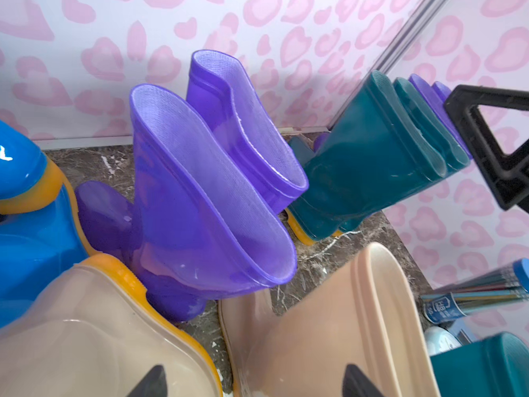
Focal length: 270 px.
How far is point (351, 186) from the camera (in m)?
0.43
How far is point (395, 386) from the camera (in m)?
0.17
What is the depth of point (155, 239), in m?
0.24
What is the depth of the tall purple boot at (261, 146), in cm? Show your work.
Physical size ≈ 15.8 cm
Edge pixels: (193, 54), (298, 196)
Apparent size = √((298 − 193)² + (196 − 54)²) = 177 px
Distance from the camera = focal length × physical size ÷ apparent size = 270 × 15.8 ÷ 177 = 24.1 cm
